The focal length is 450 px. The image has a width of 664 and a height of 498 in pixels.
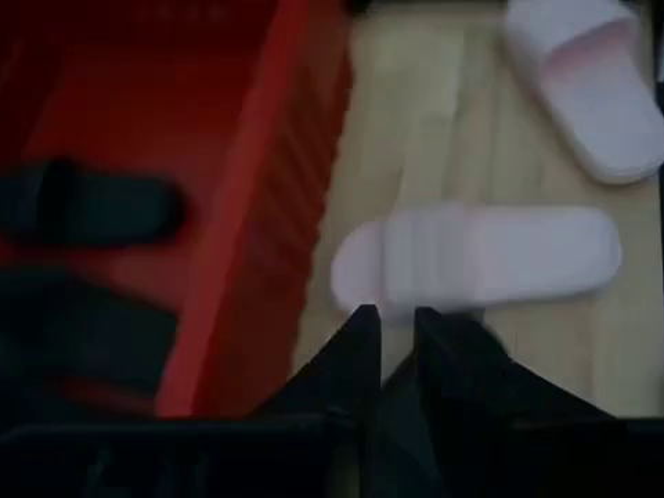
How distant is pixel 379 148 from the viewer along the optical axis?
475 mm

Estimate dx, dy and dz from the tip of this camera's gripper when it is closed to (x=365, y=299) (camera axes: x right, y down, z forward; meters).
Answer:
(0.015, 0.026, 0.296)

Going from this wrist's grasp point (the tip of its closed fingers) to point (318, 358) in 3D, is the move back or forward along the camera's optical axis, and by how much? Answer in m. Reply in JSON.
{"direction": "back", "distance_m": 0.034}

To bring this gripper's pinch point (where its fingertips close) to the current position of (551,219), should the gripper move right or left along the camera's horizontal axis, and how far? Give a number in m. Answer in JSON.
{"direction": "right", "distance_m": 0.178}

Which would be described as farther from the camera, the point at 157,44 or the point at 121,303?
the point at 157,44

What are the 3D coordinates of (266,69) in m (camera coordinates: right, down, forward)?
(-0.041, -0.111, 0.281)

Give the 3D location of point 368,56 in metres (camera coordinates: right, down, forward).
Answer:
(0.043, -0.225, 0.522)

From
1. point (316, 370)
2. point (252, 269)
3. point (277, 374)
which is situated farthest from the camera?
point (277, 374)

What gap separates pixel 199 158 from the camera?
51.0 centimetres

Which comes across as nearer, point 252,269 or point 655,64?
point 252,269

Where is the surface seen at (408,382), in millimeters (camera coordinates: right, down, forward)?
(59, 103, 341)

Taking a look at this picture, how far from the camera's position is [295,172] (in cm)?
35.3

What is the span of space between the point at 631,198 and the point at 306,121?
309 millimetres

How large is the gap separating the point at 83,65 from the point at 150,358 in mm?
413

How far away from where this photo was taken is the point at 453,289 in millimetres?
378

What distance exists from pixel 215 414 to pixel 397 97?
0.382m

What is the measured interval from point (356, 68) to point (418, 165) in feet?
0.491

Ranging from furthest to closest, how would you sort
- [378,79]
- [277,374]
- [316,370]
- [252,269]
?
[378,79], [277,374], [252,269], [316,370]

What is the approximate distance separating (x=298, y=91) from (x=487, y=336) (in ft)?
0.805

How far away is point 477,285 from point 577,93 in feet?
0.705

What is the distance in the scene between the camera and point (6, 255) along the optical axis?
1.678ft

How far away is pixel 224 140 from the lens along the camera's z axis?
51.2cm

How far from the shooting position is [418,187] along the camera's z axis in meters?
0.450

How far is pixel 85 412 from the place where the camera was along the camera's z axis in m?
0.401

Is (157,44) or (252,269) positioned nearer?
(252,269)

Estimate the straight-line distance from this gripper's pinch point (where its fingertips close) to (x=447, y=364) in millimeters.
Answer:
32

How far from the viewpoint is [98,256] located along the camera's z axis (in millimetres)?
488
